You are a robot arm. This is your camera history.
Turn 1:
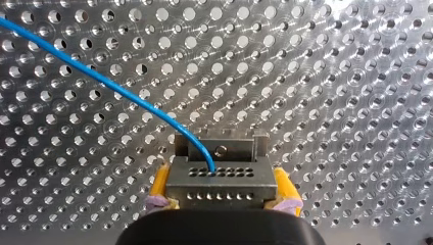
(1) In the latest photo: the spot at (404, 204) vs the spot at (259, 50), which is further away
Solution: The spot at (404, 204)
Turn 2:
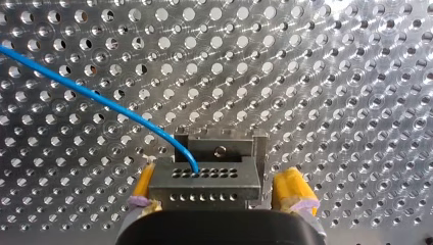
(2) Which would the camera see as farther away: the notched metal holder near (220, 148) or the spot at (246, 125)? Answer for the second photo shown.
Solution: The spot at (246, 125)
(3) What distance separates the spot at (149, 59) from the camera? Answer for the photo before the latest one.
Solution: ~24.1cm
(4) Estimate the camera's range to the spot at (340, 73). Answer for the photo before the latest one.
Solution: ~24.5cm
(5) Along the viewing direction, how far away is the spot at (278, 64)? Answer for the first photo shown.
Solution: ~24.2cm
